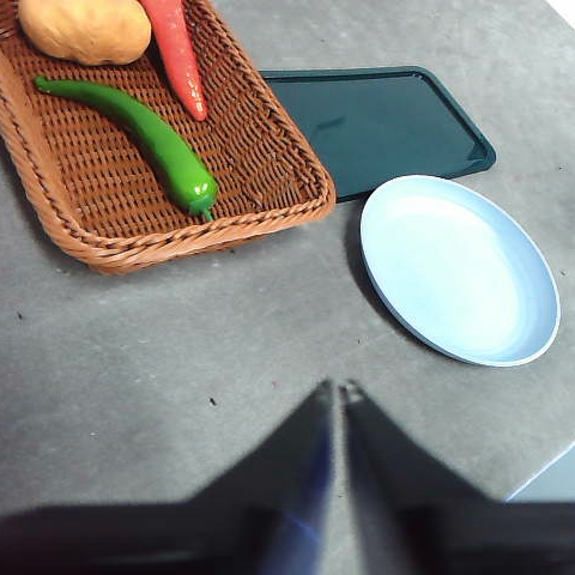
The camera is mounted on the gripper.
Query: I need to know whether the blue plate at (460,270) is less than 50 centimetres from the hand's fingertips.
Result: yep
Query: Give the straight-line distance between the yellow-orange fruit and the tool tip. Measure in centimeters.
Result: 38.8 centimetres
